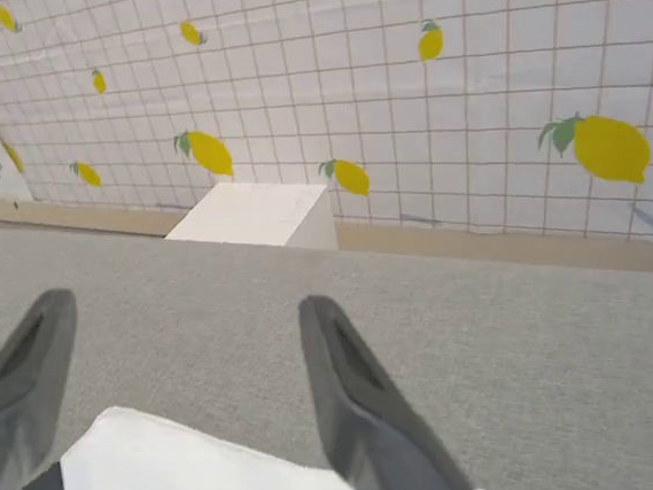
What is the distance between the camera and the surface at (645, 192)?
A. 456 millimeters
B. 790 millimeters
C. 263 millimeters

B

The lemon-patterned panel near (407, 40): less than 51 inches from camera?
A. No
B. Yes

B

